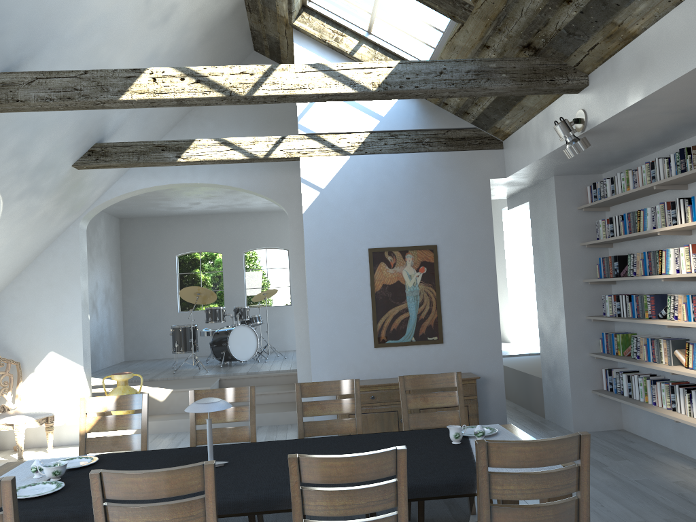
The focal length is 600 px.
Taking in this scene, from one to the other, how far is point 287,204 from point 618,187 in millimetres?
3818

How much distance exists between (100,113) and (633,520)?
18.5ft

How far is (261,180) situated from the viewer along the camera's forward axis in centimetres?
761

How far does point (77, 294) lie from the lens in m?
7.36

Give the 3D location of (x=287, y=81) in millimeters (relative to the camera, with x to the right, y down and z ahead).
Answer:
(-447, -1315, 4424)

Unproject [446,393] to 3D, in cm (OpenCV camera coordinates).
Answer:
(72, 96, 437)

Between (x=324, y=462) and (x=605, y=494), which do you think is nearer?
(x=324, y=462)

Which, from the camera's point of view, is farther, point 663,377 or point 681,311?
point 663,377

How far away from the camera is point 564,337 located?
653 cm

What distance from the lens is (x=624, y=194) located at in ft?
18.4

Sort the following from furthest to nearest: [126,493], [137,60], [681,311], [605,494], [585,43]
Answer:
[137,60]
[681,311]
[605,494]
[585,43]
[126,493]

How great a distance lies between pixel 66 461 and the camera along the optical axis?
136 inches

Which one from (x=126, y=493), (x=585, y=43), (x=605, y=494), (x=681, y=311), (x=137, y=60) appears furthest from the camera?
(x=137, y=60)

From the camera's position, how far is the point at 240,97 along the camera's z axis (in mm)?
4410

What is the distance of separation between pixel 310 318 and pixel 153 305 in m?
7.16

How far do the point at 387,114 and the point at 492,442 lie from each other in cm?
469

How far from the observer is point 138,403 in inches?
166

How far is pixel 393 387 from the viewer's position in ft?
19.6

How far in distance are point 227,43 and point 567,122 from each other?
405 centimetres

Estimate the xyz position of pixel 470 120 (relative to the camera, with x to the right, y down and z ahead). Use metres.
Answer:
(1.32, -1.51, 6.47)

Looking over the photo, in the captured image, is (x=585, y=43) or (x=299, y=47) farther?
(x=299, y=47)

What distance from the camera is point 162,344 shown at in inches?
489

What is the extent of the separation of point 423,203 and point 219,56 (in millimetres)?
2947
